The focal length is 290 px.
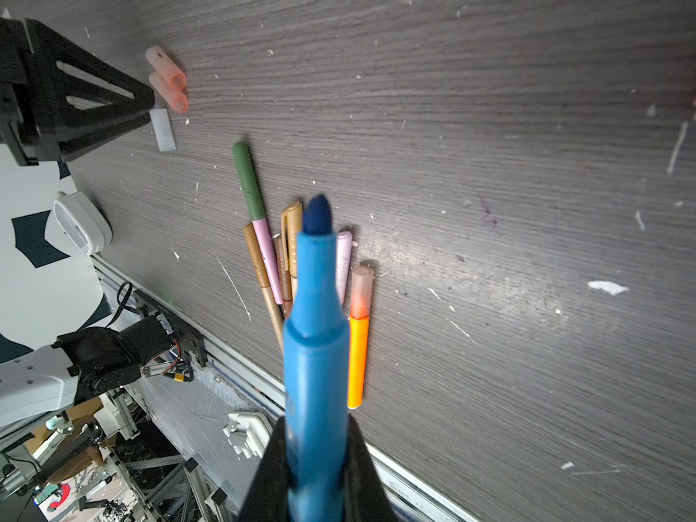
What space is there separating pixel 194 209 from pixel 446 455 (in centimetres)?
32.4

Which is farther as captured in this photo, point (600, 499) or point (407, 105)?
point (600, 499)

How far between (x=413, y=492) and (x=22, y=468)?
99.4cm

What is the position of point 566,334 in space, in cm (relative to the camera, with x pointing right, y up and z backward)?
(11.2, -3.6, -16.5)

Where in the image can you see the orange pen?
[358, 348]

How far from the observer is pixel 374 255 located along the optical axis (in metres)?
0.21

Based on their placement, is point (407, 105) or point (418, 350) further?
point (418, 350)

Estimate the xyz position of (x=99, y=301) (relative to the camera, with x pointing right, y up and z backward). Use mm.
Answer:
(-597, -90, -638)

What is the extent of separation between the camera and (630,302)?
0.15 metres

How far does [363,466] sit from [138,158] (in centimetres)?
40.3

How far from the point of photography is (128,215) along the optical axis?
0.41 metres

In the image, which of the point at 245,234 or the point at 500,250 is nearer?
the point at 500,250

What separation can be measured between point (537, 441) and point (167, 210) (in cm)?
40.5

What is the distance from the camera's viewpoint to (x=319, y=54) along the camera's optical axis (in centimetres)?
17.5

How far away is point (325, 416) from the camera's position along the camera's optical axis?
6.2 cm

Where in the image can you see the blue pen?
(313, 344)

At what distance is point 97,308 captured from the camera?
638 mm

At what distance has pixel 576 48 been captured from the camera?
12.5 cm

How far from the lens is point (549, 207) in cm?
14.8
